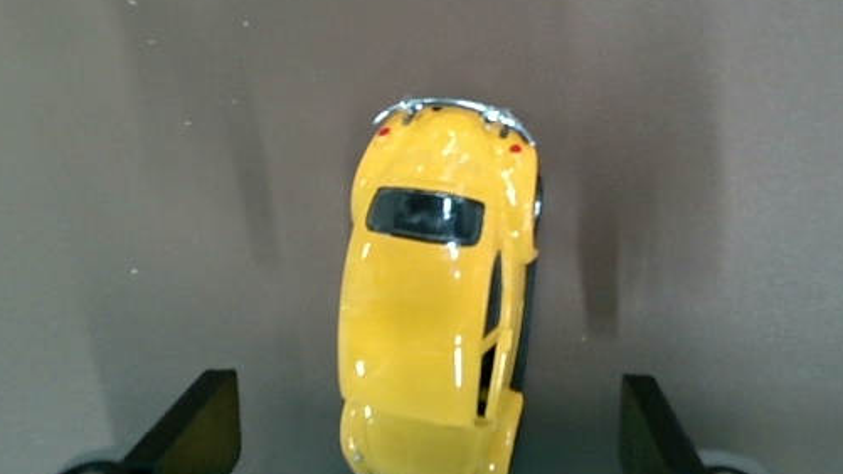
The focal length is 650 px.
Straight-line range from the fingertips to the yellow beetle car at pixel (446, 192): 0.06 metres.
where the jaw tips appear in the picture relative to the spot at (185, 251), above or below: Below.
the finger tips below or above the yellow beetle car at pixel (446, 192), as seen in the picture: Below.
